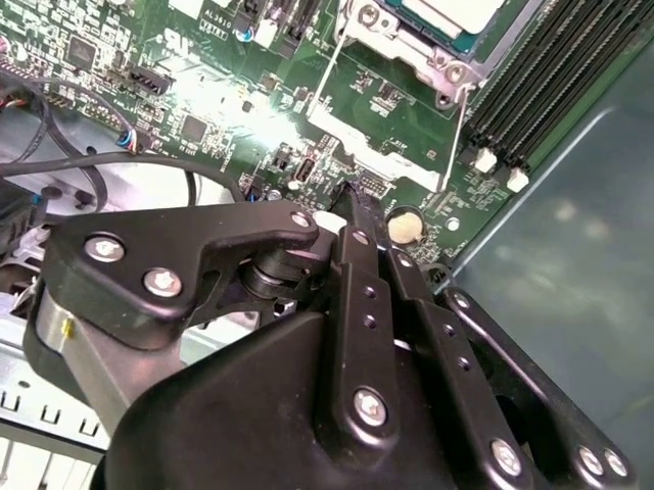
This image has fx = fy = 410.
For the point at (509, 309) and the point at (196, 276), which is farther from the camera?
The point at (509, 309).
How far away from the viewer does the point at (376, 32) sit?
6.9 inches.
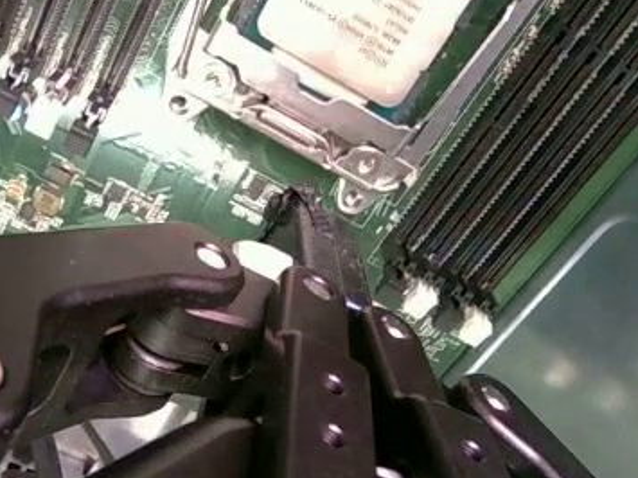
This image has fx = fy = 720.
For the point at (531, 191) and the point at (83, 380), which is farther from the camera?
The point at (531, 191).
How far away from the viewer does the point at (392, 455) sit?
4.1 inches.
